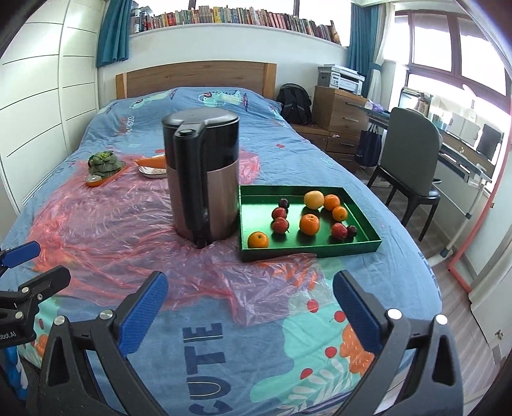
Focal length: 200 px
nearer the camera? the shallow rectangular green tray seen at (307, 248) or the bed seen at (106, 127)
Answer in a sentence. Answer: Out of the shallow rectangular green tray seen at (307, 248) and the bed seen at (106, 127), closest to the camera is the shallow rectangular green tray.
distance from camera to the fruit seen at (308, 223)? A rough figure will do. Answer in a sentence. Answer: The fruit seen at (308, 223) is at a depth of 39 cm.
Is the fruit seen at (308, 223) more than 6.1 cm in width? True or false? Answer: False
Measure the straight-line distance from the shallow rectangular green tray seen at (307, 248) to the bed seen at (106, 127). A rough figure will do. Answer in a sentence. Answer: Measured point to point, the shallow rectangular green tray seen at (307, 248) and the bed seen at (106, 127) are 143 cm apart.
